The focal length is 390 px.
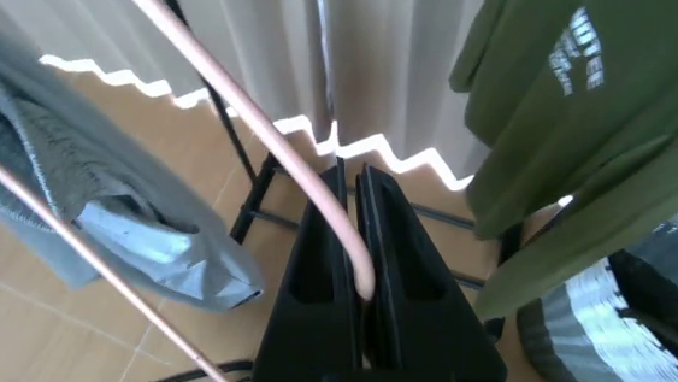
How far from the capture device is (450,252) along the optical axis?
1.080 meters

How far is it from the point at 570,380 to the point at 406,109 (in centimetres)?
70.3

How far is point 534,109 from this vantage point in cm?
47.3

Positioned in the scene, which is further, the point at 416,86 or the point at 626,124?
the point at 416,86

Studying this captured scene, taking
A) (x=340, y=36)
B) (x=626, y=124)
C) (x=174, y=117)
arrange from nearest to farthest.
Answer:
1. (x=626, y=124)
2. (x=340, y=36)
3. (x=174, y=117)

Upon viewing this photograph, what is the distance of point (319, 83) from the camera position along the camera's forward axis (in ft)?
3.517

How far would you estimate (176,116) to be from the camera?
1313 mm

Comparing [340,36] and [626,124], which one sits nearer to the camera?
[626,124]

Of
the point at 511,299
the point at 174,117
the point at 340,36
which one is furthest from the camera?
the point at 174,117

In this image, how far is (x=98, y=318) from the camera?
109.2 cm

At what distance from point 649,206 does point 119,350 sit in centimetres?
120.3

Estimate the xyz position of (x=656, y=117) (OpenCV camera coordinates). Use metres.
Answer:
(0.249, -0.058, 0.314)

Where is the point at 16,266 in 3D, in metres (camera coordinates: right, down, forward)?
(-1.015, 0.239, 1.181)

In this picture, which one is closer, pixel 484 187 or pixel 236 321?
pixel 484 187

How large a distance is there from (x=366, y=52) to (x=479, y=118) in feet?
1.238

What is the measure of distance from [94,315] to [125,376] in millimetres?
209

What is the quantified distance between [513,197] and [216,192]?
2.951ft

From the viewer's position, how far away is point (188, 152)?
1.257 metres

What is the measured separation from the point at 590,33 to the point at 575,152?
113 mm

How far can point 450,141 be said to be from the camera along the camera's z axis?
1.082 m

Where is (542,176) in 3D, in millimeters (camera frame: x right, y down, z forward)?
(238, -17, 467)

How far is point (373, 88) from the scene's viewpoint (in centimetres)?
104.5

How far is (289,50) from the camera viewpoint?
37.87 inches
